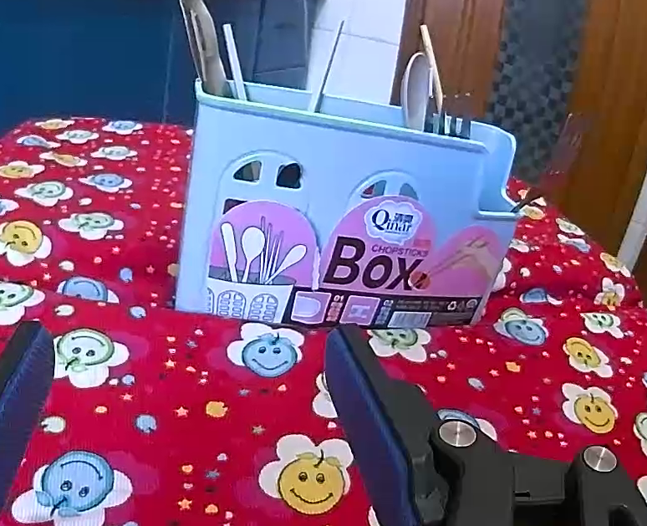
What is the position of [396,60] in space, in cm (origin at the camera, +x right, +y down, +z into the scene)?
(25.0, -61.4, 152.1)

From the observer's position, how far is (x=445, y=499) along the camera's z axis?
0.075m

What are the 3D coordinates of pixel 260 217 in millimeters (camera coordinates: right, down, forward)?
(-29, -21, 237)

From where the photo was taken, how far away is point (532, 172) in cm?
151.1

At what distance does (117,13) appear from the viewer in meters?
0.734

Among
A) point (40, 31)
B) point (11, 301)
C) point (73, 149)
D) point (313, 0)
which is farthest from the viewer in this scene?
point (313, 0)

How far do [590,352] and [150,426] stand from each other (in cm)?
26.2

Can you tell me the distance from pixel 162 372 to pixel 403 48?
147.9 centimetres

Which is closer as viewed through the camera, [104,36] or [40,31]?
[40,31]

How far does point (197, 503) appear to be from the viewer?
0.166 m

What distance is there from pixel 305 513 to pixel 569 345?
205mm

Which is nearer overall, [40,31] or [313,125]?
[313,125]

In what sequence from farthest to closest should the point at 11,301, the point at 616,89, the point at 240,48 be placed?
1. the point at 616,89
2. the point at 240,48
3. the point at 11,301

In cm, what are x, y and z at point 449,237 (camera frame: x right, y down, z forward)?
(6.8, -1.2, 27.1)

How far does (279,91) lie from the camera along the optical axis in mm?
273

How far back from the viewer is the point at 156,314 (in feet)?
0.818

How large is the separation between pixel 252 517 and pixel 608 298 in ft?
1.201

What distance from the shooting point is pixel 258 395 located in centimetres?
22.1

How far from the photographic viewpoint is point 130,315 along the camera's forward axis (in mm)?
243

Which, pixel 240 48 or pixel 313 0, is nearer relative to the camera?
pixel 240 48

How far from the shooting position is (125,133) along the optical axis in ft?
1.582

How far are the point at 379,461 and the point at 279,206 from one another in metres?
0.162

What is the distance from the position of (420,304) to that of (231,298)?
0.347ft
